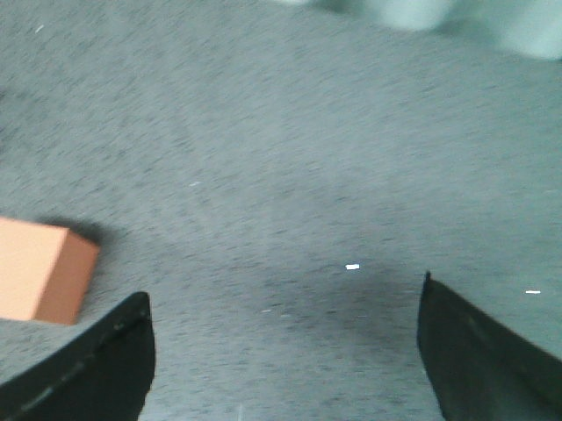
> What's the distance between pixel x=163, y=32 and pixel x=486, y=74?
A) 0.14 m
B) 0.31 m
C) 0.03 m
D) 0.07 m
B
> I need to know which is nearer the camera, pixel x=100, y=393 or pixel x=147, y=68.
A) pixel x=147, y=68
B) pixel x=100, y=393
B
> Which object, pixel x=163, y=32 or pixel x=317, y=394, has more distance to the camera?
A) pixel x=163, y=32
B) pixel x=317, y=394
A
